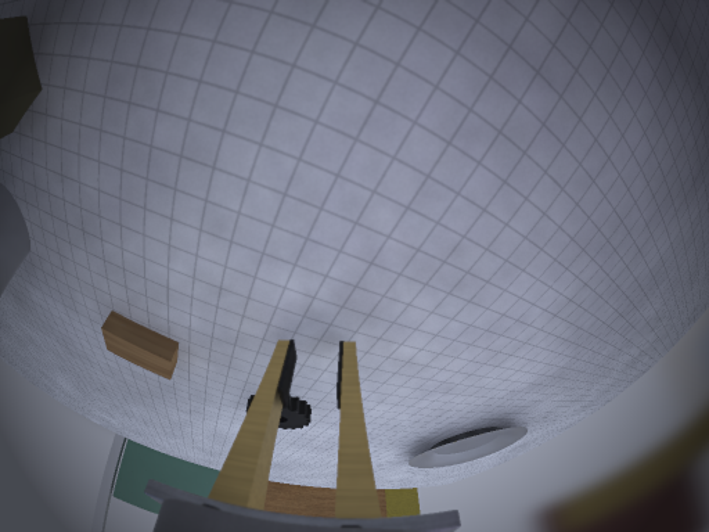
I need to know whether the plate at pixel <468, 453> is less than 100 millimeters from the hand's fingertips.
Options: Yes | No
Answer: No
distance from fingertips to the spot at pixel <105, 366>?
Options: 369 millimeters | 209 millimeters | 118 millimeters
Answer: 209 millimeters
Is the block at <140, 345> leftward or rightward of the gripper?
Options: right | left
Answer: left
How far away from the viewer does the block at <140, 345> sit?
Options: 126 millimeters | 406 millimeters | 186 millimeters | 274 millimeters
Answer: 126 millimeters
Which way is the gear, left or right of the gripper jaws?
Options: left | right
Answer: left
